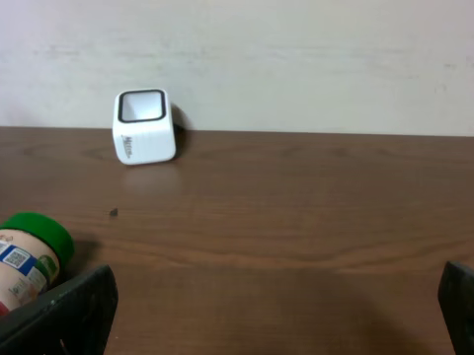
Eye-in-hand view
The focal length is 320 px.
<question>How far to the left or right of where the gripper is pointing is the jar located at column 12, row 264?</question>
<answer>201 mm to the left</answer>
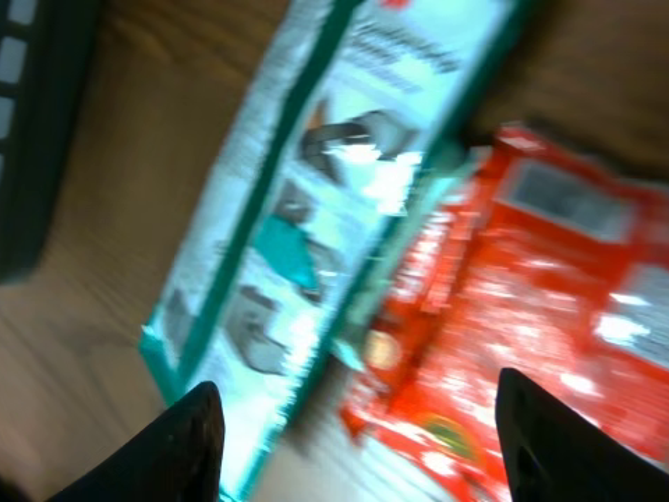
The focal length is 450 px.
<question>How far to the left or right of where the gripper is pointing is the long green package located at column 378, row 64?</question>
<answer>11 mm to the right</answer>
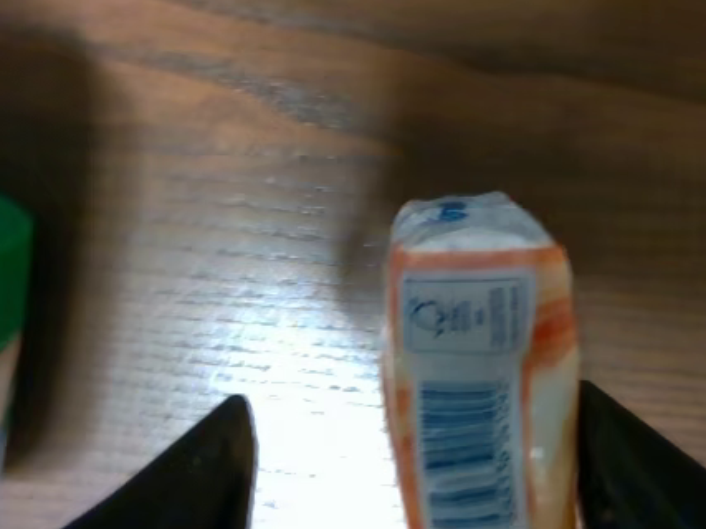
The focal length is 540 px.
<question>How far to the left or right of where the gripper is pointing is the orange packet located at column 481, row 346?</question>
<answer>11 mm to the right</answer>
